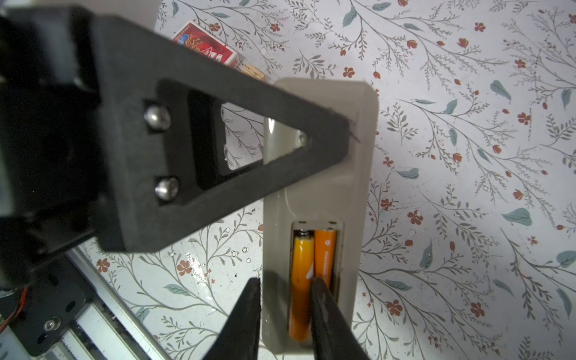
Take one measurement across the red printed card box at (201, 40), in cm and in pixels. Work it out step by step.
Physical size ≈ 9.0 cm
Opposite edges: (181, 30), (239, 58)
Size in pixels = sqrt((239 - 181)^2 + (58 - 30)^2) = 64 px
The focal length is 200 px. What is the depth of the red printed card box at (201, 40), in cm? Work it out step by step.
Depth = focal length * physical size / size in pixels = 200 * 9.0 / 64 = 28.1 cm
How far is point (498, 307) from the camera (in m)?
0.216
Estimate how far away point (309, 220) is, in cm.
8.7
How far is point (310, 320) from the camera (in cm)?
9.3
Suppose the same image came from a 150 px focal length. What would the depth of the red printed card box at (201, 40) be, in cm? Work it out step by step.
Depth = focal length * physical size / size in pixels = 150 * 9.0 / 64 = 21.1 cm
